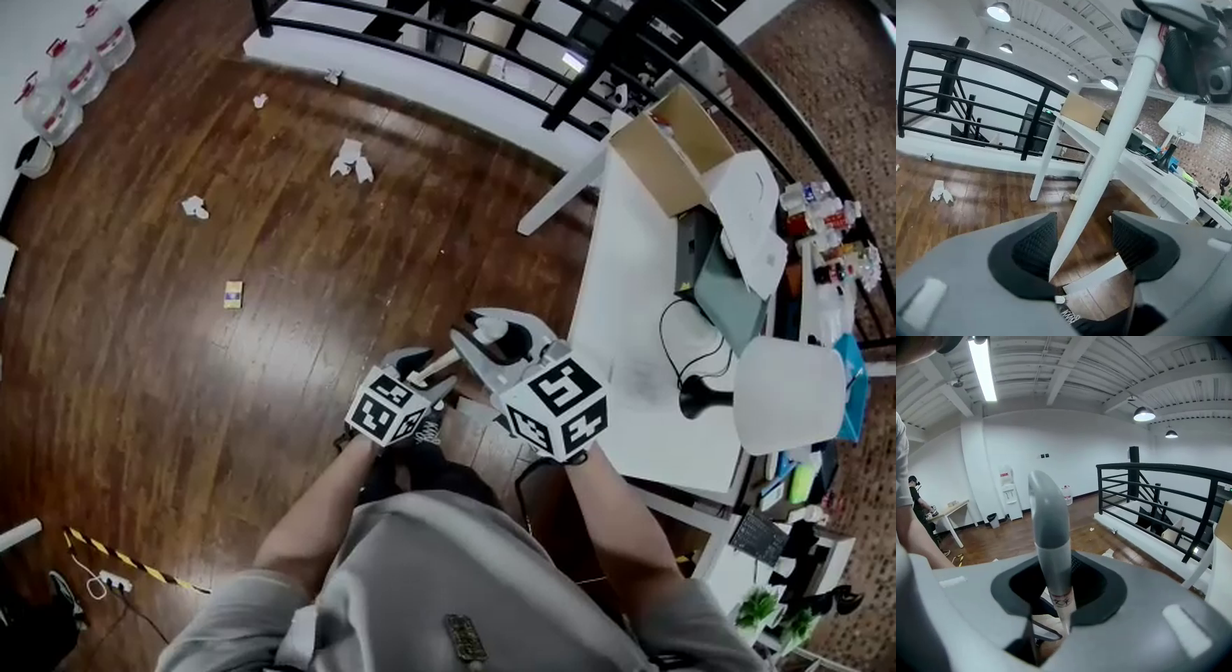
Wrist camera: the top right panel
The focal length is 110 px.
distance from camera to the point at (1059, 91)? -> 0.99 meters.
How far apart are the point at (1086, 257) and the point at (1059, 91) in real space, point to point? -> 1.43 meters.
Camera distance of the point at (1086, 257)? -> 0.71 meters.
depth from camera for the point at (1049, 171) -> 1.45 meters.
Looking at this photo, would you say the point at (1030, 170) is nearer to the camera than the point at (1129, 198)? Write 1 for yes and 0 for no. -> 1
